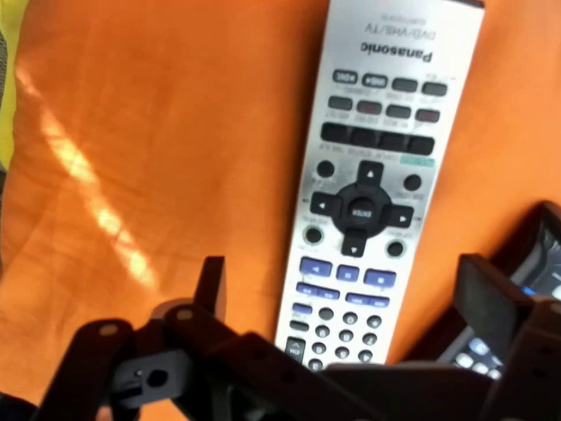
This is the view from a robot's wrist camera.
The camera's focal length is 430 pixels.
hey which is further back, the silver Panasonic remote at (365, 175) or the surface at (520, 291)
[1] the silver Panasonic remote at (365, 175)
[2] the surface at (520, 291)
[1]
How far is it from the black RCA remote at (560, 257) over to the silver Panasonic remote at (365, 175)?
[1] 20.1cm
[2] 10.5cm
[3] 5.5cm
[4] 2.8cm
[2]
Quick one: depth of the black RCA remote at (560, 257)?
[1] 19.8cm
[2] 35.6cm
[1]
